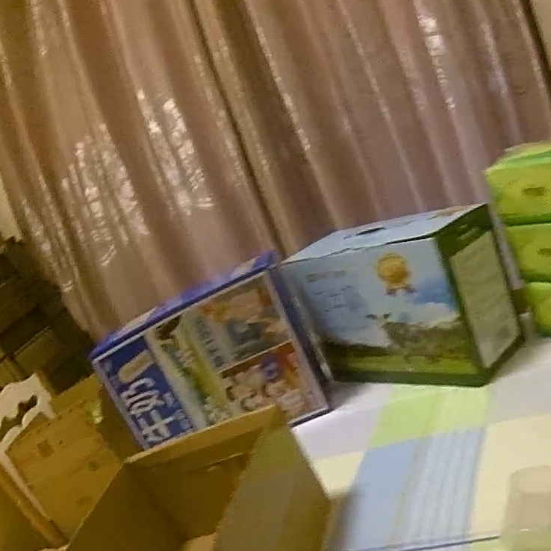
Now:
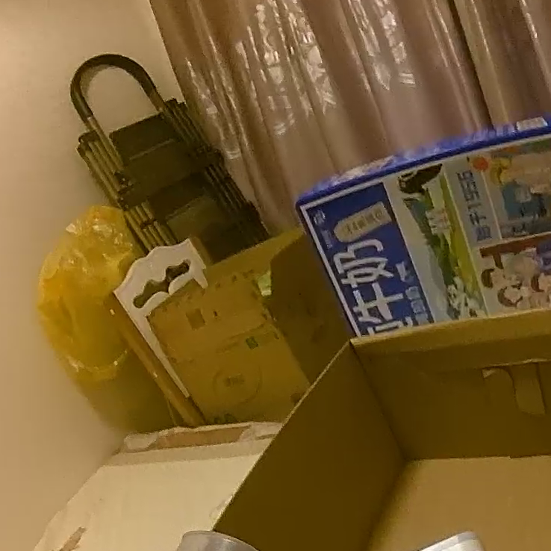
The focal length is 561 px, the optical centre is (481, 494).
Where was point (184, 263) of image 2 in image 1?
[33, 397]
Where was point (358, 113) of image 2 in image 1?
[167, 239]
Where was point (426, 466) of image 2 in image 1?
[193, 543]
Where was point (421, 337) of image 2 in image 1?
[165, 452]
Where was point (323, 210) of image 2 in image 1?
[109, 360]
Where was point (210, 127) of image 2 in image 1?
[45, 262]
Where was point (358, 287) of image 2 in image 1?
[142, 416]
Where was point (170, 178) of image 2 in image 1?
[14, 316]
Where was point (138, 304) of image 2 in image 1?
out of view
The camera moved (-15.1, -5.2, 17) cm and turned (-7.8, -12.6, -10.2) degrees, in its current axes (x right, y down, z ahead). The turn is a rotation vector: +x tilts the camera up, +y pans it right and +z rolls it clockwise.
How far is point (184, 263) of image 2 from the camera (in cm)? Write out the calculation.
Match in image 1: (33, 397)
Lens distortion: too large to triangulate
Depth ≈ 131.7 cm
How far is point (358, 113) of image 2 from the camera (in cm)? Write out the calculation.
Match in image 1: (167, 239)
Lens distortion: too large to triangulate
Depth ≈ 134.5 cm
